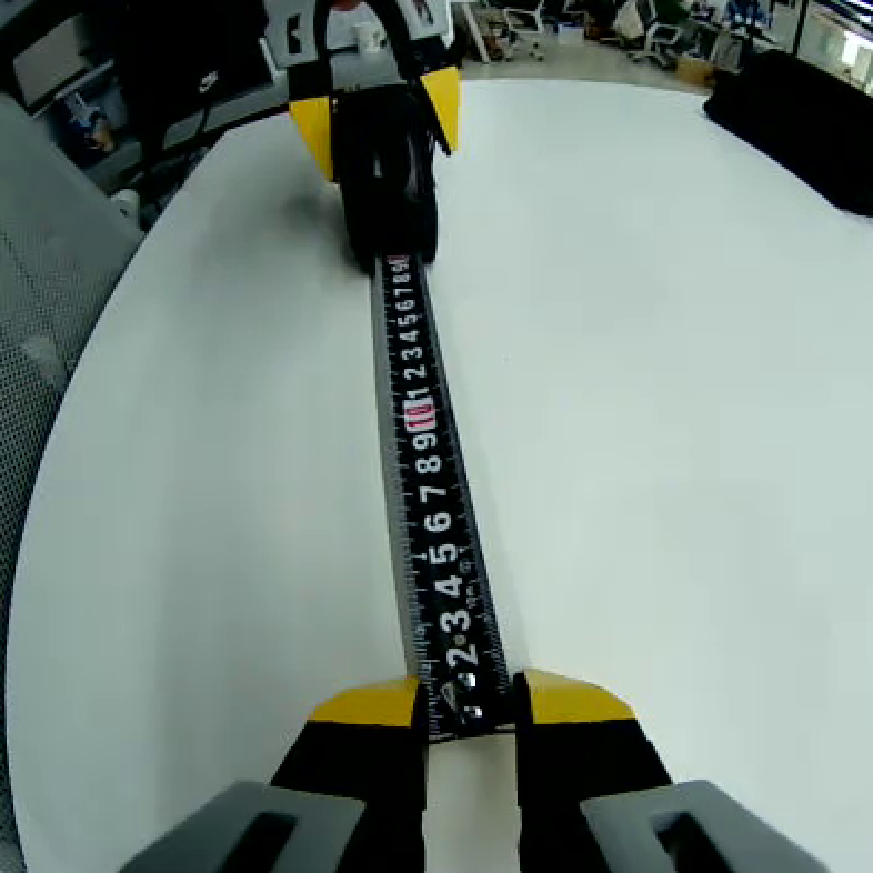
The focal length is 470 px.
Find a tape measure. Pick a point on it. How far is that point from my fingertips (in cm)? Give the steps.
Where the fingertips would meet: at (471, 671), depth ≈ 12.5 cm
Tape measure: at (447, 605), depth ≈ 12.8 cm
Forward = object depth − fingertip depth = 12.8 − 12.5 = 0.3 cm
Right of the fingertips ≈ -0.7 cm
Down from the fingertips ≈ -2.0 cm
Distance = √(forward² + right² + down²) = √(0.3² + (-0.7)² + (-2.0)²) = 2.1 cm
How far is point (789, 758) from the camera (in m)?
0.10
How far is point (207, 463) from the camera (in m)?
0.17
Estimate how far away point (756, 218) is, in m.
0.25
